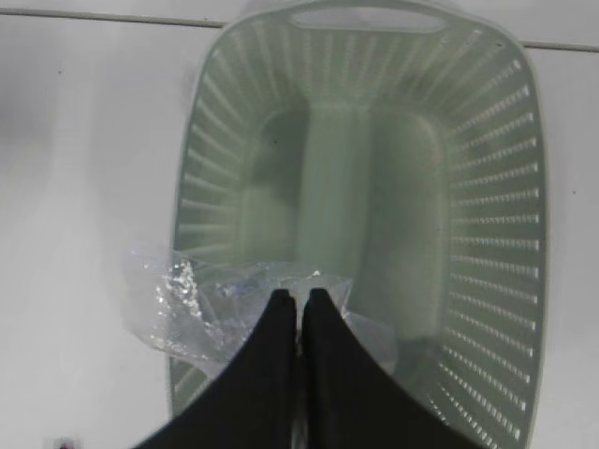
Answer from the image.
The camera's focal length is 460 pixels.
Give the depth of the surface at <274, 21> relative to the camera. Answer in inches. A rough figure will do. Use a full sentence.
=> From where the picture was taken, the surface at <274, 21> is about 9 in away.
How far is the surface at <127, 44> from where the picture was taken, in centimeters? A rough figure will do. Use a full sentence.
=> The z-distance from the camera to the surface at <127, 44> is 30 cm.
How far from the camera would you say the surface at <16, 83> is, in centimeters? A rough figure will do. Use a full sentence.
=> The surface at <16, 83> is at a depth of 30 cm.
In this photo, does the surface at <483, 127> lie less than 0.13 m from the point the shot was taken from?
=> Nope
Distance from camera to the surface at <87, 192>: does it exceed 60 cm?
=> Nope
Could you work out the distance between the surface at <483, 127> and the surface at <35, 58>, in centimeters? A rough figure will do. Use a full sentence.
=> The straight-line distance between the surface at <483, 127> and the surface at <35, 58> is 29 cm.
